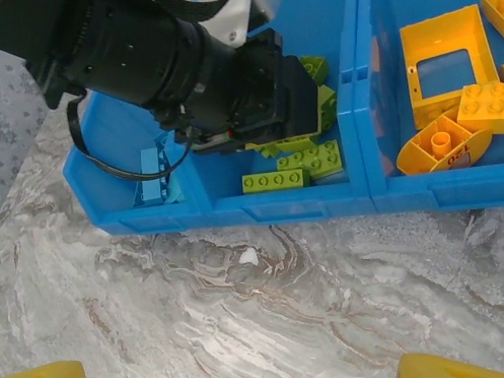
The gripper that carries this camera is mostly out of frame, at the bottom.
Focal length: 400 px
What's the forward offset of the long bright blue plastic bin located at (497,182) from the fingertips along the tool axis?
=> 17.3 cm.
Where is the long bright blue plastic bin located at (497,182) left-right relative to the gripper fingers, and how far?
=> Right 16.9 cm.
